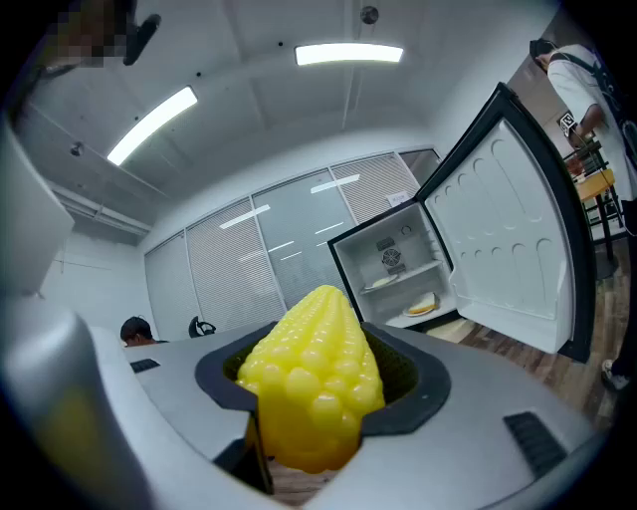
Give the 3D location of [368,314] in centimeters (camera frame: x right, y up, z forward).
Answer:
(21.6, -27.7, 61.8)

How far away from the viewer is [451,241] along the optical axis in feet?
1.176

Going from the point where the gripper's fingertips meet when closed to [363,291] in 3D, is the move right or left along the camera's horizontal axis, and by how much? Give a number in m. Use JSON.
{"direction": "right", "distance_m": 0.193}

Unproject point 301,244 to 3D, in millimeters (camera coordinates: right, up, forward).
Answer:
(-209, 78, 1674)

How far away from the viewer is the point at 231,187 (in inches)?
72.92

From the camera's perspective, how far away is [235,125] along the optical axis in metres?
1.838

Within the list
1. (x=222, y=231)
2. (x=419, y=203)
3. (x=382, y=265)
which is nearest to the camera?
(x=419, y=203)

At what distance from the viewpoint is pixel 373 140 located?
1959mm

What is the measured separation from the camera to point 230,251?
1.677 metres

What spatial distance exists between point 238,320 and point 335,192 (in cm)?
192.6

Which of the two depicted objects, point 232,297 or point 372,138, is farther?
point 372,138

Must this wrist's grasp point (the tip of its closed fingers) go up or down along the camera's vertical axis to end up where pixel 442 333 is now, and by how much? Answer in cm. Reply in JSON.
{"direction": "down", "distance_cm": 22.7}

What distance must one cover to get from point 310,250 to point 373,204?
3.166ft

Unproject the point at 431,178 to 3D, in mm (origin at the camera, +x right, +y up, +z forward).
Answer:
(303, 198, 330)

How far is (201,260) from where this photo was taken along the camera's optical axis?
1.666m

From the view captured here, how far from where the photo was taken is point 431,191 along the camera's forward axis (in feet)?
1.185

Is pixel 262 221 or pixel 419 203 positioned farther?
pixel 262 221

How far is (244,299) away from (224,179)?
1.728m

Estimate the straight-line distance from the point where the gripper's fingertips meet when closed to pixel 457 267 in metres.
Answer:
0.487

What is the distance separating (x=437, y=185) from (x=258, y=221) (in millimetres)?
1788

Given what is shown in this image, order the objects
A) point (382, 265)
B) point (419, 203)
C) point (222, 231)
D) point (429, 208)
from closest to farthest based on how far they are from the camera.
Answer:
point (429, 208)
point (419, 203)
point (382, 265)
point (222, 231)

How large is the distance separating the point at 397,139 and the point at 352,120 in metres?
0.830

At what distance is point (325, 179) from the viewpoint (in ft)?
6.074

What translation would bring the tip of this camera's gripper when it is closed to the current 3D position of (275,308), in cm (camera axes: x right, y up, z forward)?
(-47.7, -56.4, 143.3)

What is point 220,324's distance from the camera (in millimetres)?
1510

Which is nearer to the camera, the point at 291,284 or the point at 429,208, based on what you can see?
the point at 429,208

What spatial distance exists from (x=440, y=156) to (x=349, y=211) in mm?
1993
